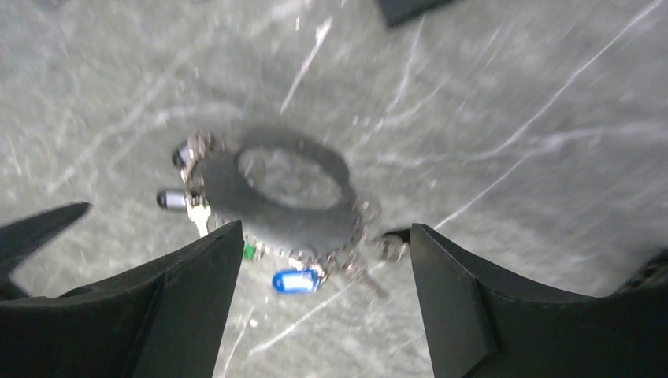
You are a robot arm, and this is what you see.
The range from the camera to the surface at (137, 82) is 363 millimetres.
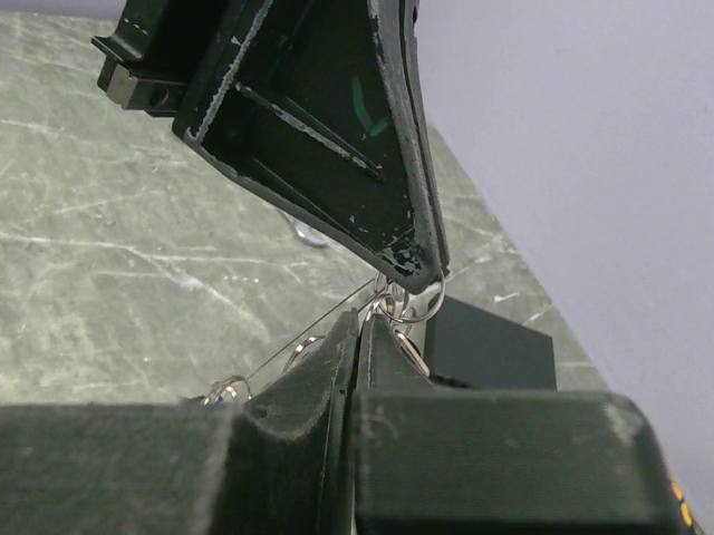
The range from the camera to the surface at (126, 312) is 428 millimetres.
